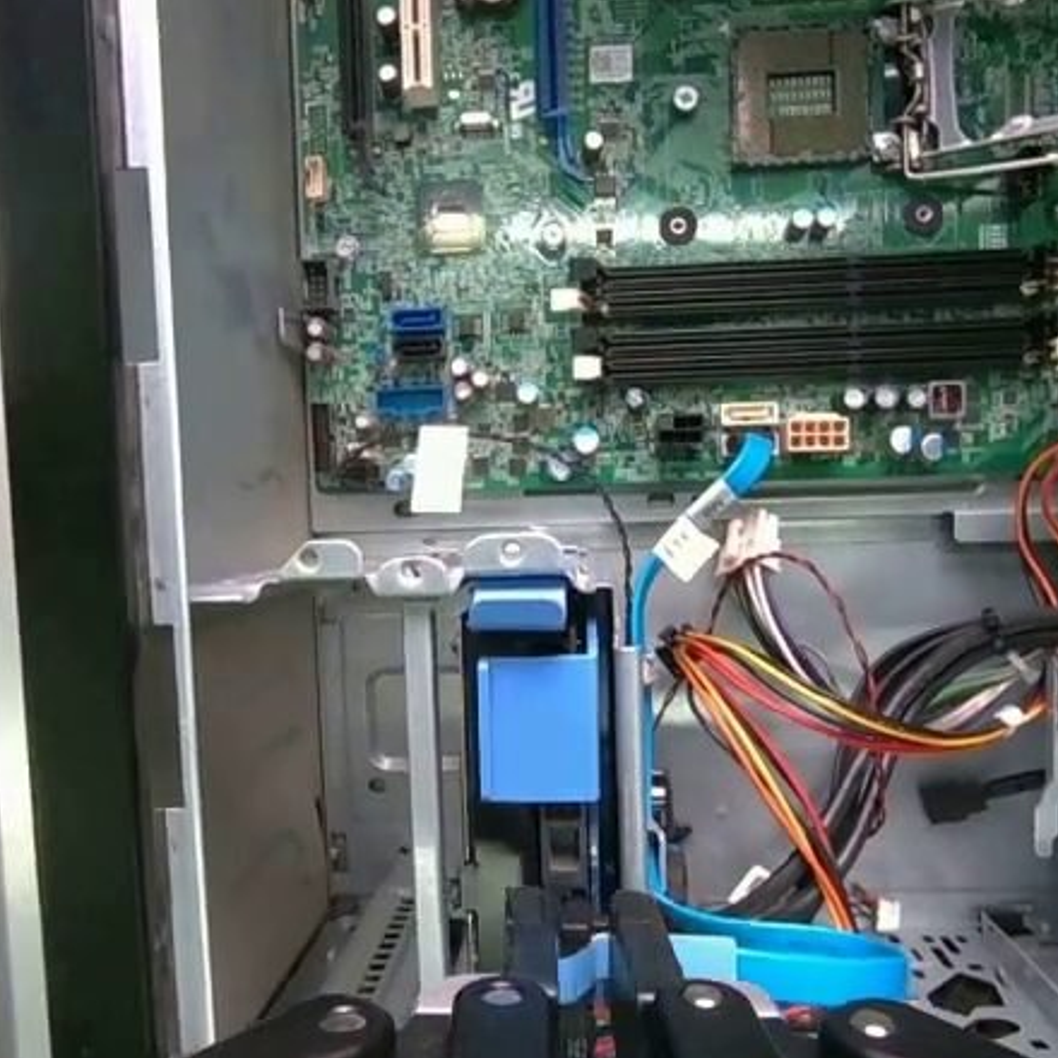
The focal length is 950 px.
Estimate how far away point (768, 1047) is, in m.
0.10
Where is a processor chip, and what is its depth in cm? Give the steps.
Location: (799, 78)
Opposite edges: (736, 97), (869, 97)
Size in pixels = 869 - 736 = 133 px
Actual size ≈ 4.0 cm
Depth = focal length * actual size / size in pixels = 950 * 4.0 / 133 = 28.6 cm
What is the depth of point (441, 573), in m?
0.17
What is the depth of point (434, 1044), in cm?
10.9
